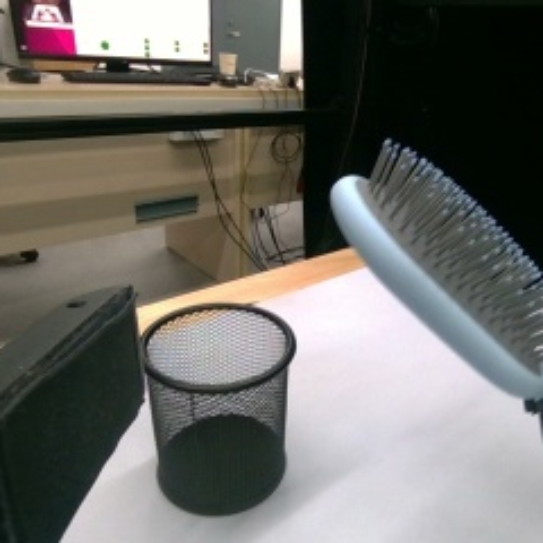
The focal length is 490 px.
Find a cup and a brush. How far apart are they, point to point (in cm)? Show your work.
Cup: pixel (218, 345), depth ≈ 32.0 cm
Brush: pixel (437, 252), depth ≈ 17.6 cm
Offset across the image ≈ 12.2 cm
Depth offset = 32.0 - 17.6 = 14.4 cm
Distance = √(offset across the image² + depth offset²) = √(12.2² + 14.4²) = 18.9 cm
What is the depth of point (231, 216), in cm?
172.7
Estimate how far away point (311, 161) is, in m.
1.51
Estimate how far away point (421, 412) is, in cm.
38.8
